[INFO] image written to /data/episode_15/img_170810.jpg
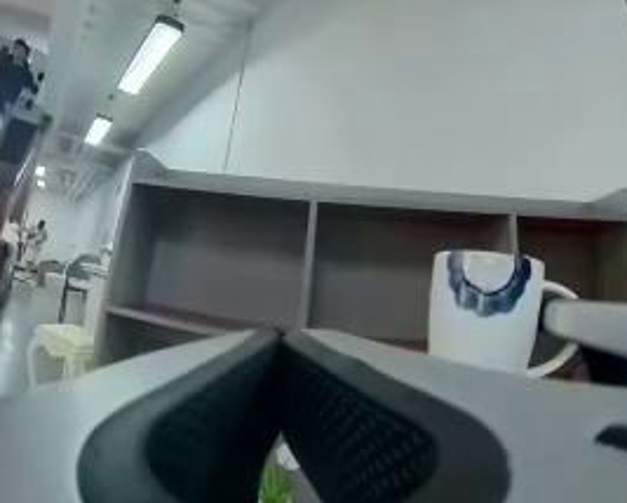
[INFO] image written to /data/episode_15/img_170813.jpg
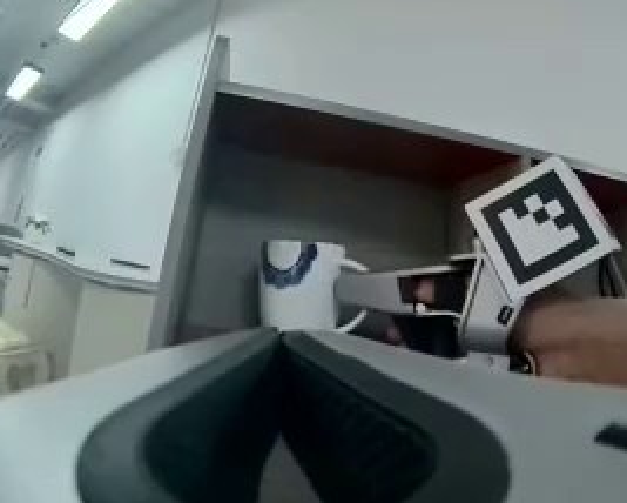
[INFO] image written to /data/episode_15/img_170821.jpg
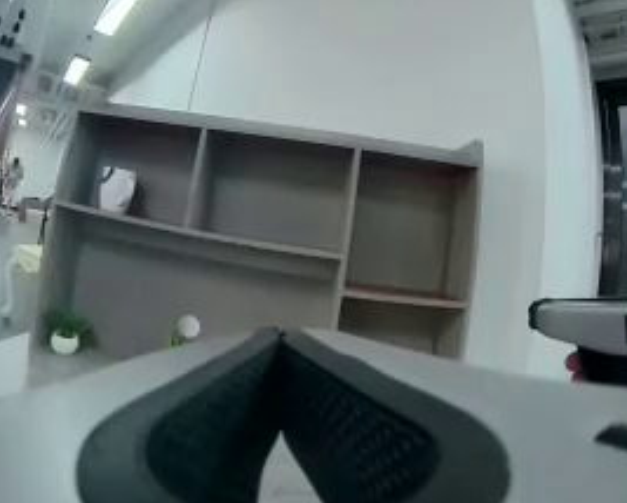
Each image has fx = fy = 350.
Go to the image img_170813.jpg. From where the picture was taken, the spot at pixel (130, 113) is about two hundred fourteen centimetres away.
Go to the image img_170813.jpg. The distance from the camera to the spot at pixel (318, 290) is twenty-nine centimetres.
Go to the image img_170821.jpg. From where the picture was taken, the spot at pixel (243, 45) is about one hundred seventy-one centimetres away.
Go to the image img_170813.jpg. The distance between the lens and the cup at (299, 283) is twenty-nine centimetres.
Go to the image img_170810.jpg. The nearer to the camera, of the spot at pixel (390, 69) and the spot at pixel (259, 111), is the spot at pixel (390, 69).
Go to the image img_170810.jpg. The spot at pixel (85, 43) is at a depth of two hundred forty-seven centimetres.
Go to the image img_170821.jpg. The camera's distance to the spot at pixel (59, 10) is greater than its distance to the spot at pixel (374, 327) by one hundred seventy-nine centimetres.
